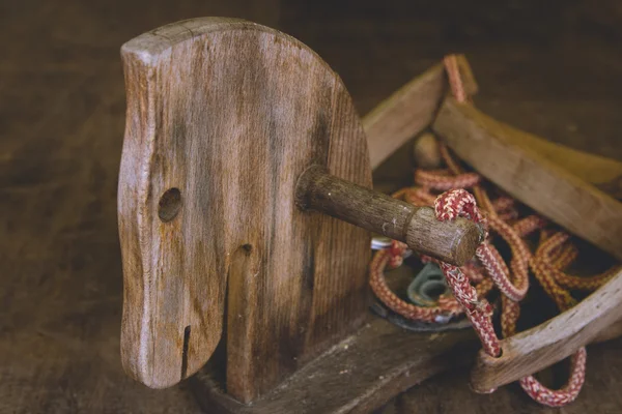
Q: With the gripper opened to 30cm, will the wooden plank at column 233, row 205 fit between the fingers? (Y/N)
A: Y
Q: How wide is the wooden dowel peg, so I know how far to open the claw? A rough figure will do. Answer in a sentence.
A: It's about 2cm across.
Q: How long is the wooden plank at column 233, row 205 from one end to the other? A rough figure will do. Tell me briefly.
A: close to 20cm
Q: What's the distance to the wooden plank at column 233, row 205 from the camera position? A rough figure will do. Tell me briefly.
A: About 70cm.
